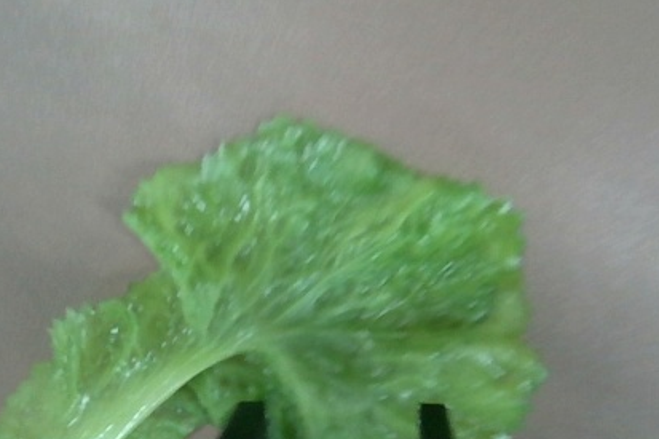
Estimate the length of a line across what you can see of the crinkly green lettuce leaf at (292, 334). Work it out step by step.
Physical size ≈ 13.9 cm
Edge pixels: (66, 313), (535, 357)
Size in pixels = sqrt((535 - 66)^2 + (357 - 313)^2) = 471 px
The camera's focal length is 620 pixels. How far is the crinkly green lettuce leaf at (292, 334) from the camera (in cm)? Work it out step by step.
Distance from the camera = focal length * physical size / size in pixels = 620 * 13.9 / 471 = 18.3 cm
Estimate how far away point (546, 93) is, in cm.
19.4
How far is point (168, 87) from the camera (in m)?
0.183
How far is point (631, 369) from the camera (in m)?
0.206
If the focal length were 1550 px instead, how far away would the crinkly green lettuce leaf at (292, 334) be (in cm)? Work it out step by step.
Distance from the camera = focal length * physical size / size in pixels = 1550 * 13.9 / 471 = 45.7 cm
